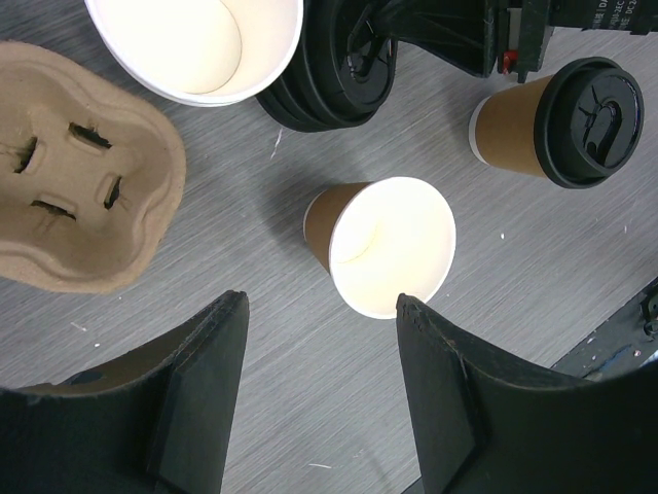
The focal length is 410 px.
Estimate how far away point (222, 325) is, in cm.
11.2
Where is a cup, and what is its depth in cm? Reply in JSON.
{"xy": [382, 237], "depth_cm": 32.3}
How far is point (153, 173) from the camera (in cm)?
21.9
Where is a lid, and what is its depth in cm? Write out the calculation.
Location: (590, 112)
Edge pixels: (589, 59), (589, 186)
Span in the image = 186 - 59 = 127 px
Physical span ≈ 8.6 cm
Distance = focal length · physical span / span in the image = 410 · 8.6 / 127 = 27.8 cm
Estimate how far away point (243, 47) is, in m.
0.252
